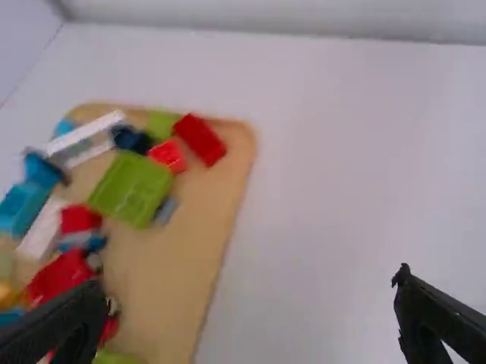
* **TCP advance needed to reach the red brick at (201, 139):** 24.6 cm
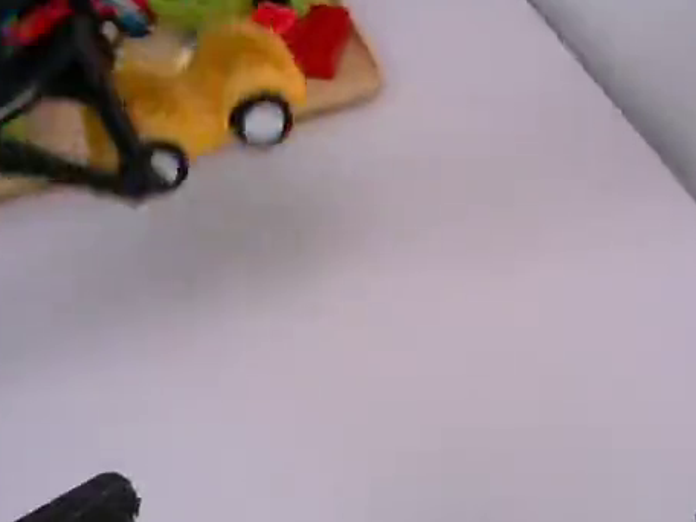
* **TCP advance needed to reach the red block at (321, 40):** 43.0 cm
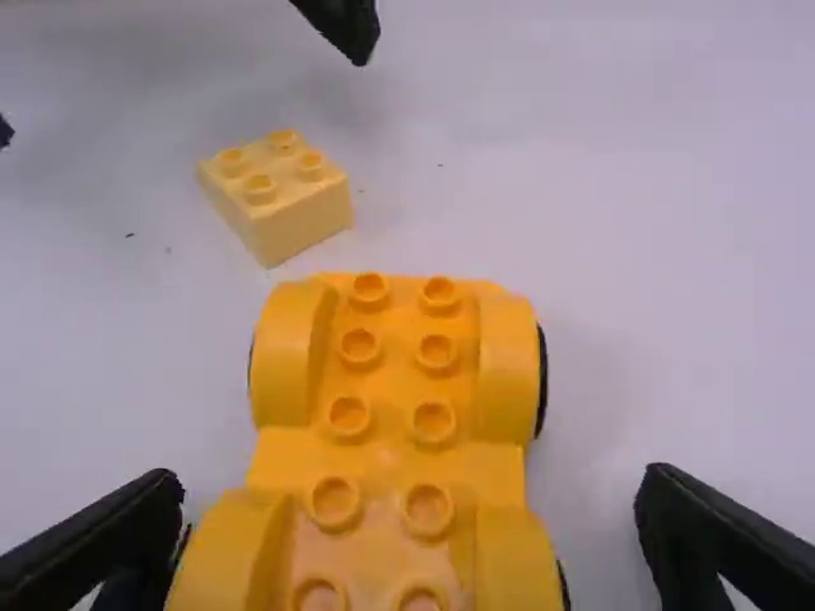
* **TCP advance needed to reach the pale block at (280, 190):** 7.4 cm
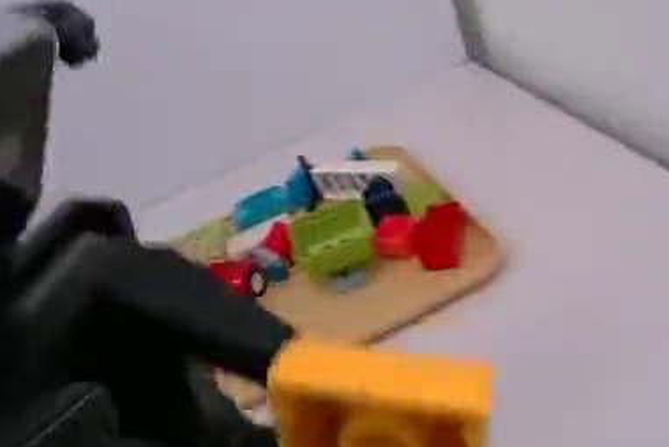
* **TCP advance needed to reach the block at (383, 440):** 0.7 cm
